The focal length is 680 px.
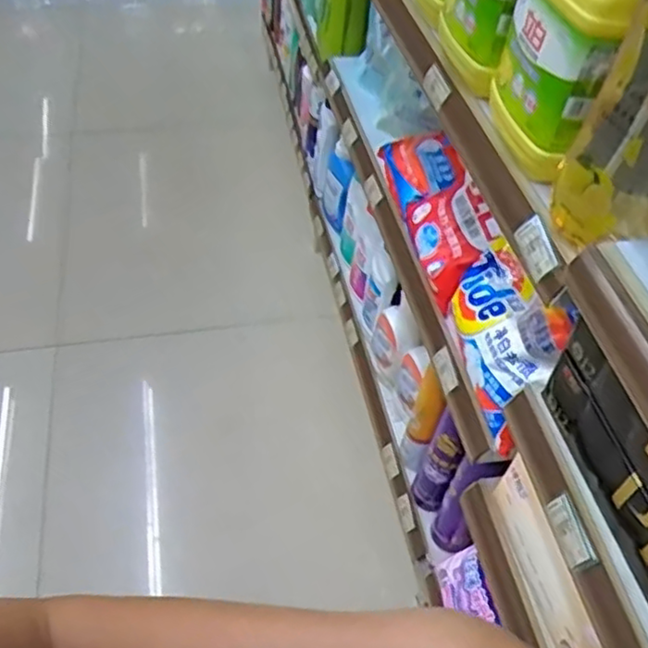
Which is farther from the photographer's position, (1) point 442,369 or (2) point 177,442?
(2) point 177,442

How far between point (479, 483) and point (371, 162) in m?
0.568

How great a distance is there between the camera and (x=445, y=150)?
1.057 metres

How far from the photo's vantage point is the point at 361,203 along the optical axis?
128.3 cm

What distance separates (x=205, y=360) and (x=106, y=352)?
0.205m

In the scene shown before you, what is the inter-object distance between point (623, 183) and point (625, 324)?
131 mm

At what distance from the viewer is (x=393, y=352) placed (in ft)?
3.821

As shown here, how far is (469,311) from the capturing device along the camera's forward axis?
81.7cm

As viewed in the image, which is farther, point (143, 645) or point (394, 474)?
point (394, 474)

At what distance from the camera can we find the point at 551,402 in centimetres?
65.6

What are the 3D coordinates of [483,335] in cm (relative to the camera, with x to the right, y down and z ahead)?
(18.3, 1.3, 77.6)

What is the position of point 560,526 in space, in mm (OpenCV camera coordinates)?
(213, 182, 609)

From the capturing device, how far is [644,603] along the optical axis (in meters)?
0.548

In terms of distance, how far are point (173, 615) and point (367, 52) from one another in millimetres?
1139

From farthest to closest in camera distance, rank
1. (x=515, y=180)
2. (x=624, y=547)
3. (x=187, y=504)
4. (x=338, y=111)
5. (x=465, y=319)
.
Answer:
(x=187, y=504) → (x=338, y=111) → (x=465, y=319) → (x=515, y=180) → (x=624, y=547)

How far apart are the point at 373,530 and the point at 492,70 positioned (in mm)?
1292

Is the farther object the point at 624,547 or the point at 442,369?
the point at 442,369

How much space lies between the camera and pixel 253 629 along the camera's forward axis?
0.351 meters

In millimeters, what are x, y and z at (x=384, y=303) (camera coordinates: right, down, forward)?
(107, -37, 1198)

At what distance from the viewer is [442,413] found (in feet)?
3.190

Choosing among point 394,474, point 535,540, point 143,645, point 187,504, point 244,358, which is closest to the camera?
point 143,645

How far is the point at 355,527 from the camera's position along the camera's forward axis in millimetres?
1724

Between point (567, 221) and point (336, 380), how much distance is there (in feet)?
3.272
